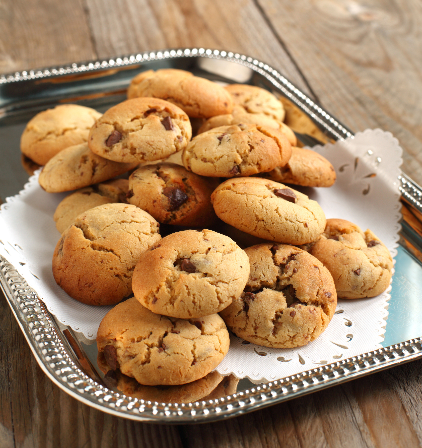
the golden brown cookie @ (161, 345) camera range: 285 millimetres
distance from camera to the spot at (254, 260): 314 millimetres
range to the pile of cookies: 316 millimetres
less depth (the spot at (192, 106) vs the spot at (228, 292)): the spot at (228, 292)
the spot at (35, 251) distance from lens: 344 millimetres
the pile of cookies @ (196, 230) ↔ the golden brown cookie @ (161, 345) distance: 61 millimetres
